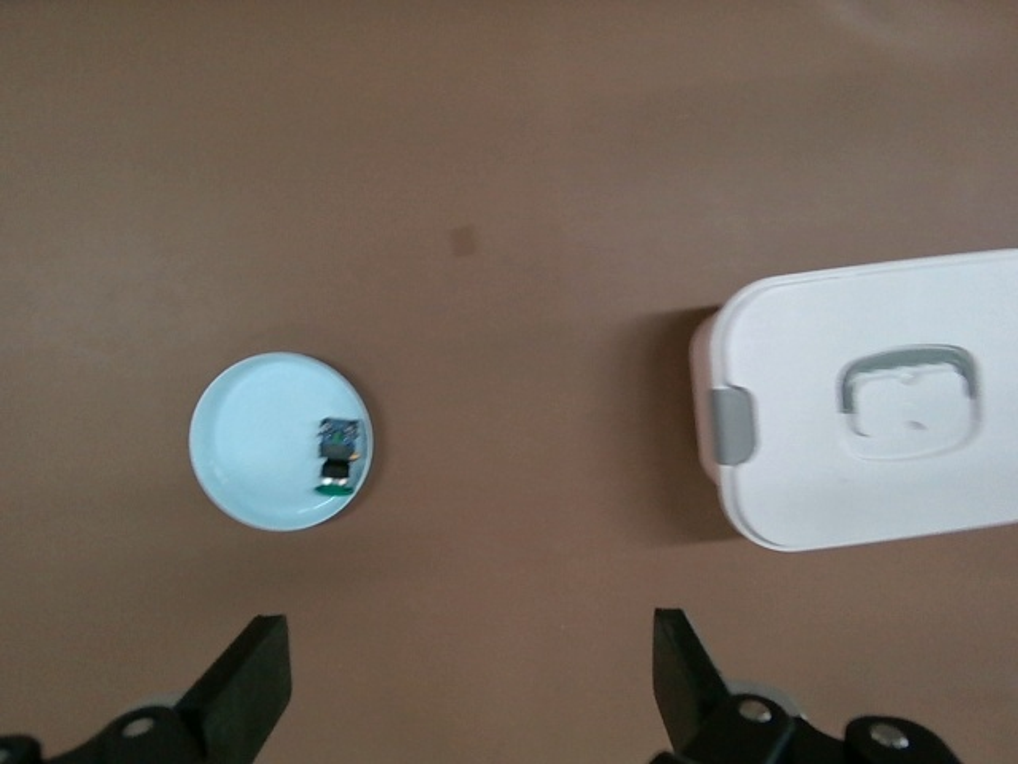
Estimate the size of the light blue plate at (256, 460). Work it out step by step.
Physical size ≈ 18.9 cm
Opposite edges: (190, 442), (373, 442)
Size in pixels = 373 - 190 = 183 px
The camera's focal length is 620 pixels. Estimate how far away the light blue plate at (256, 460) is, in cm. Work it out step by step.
Distance = focal length × physical size / size in pixels = 620 × 18.9 / 183 = 64.0 cm
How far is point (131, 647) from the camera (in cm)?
66.6
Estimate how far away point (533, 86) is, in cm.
63.3
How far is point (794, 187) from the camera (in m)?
0.655
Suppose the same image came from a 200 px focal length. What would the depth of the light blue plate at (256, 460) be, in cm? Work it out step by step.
Distance = focal length × physical size / size in pixels = 200 × 18.9 / 183 = 20.7 cm
